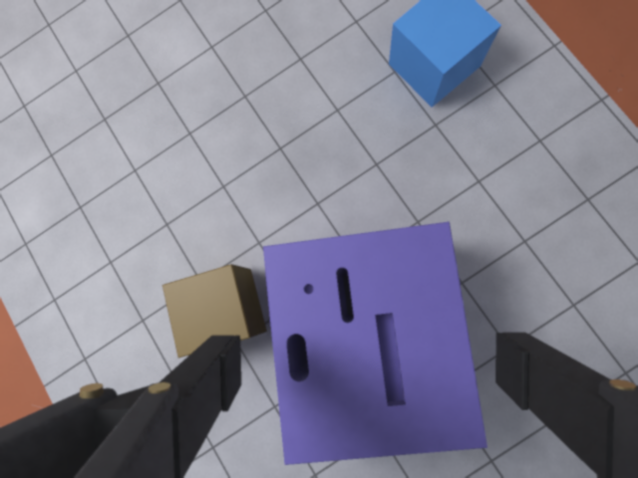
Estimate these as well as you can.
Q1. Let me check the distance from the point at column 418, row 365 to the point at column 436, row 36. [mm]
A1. about 161 mm

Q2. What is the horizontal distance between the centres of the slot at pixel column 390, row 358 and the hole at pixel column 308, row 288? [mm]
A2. about 44 mm

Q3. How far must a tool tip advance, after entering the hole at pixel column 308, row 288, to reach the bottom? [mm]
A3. about 4 mm

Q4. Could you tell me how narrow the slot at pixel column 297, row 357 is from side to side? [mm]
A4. about 8 mm

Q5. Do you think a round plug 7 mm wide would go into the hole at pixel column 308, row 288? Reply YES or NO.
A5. NO

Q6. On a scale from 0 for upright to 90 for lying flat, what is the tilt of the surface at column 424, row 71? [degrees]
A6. about 0 deg

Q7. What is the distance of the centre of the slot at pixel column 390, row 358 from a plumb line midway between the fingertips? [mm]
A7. about 10 mm

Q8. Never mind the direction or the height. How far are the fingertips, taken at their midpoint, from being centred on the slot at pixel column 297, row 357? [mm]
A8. about 29 mm

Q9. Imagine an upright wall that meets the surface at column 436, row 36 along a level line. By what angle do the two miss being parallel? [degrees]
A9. about 90 deg

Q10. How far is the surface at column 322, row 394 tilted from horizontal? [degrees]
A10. about 0 deg

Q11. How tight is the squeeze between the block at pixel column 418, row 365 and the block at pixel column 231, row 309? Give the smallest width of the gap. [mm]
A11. about 16 mm

